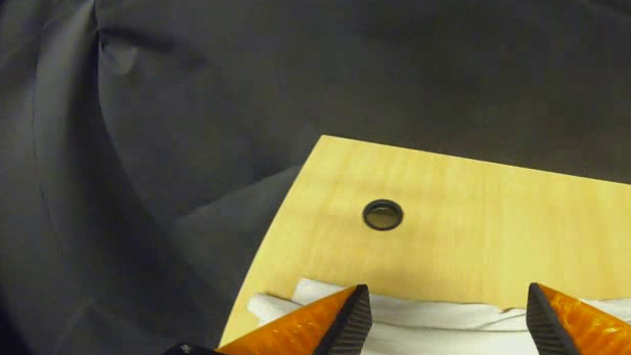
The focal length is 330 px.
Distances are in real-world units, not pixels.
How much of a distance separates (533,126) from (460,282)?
10.72 inches

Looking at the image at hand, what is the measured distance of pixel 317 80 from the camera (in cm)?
46.5

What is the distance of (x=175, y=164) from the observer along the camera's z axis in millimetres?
525

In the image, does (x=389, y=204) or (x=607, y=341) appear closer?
(x=607, y=341)

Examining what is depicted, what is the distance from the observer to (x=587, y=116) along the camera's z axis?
1.031ft

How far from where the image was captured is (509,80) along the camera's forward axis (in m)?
0.334

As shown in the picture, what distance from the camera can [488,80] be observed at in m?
0.349

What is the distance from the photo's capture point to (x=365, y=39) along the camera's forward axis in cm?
37.5

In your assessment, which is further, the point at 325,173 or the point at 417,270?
the point at 325,173

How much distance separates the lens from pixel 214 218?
0.603 m

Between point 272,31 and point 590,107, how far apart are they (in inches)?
17.61

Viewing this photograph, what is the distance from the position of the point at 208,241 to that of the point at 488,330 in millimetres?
518

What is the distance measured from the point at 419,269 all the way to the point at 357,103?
28.7 centimetres

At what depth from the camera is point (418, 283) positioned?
1.255 feet

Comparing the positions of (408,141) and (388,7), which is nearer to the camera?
(388,7)

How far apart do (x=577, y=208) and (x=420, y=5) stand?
0.432m

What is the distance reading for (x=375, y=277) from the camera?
0.403 m

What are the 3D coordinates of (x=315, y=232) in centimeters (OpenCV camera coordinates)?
(-0.3, 9.0, 47.4)

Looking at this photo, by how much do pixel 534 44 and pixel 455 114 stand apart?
16.9cm

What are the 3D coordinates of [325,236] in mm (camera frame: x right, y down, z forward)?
(12, 95, 466)

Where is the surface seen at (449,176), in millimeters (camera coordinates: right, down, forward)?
(219, -1, 503)

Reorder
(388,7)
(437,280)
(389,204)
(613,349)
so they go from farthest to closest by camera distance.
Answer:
1. (389,204)
2. (437,280)
3. (388,7)
4. (613,349)

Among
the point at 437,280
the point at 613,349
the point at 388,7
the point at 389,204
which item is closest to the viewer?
the point at 613,349
